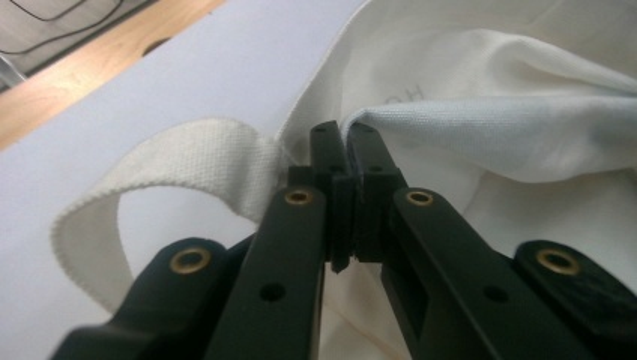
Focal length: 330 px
- deeper of the point at (119, 62) and the point at (269, 249): the point at (119, 62)
- distance from camera to the point at (340, 144): 4 inches
- the point at (176, 167) / the point at (119, 62) distance: 12 inches
- the point at (208, 225) camera depth: 8 inches
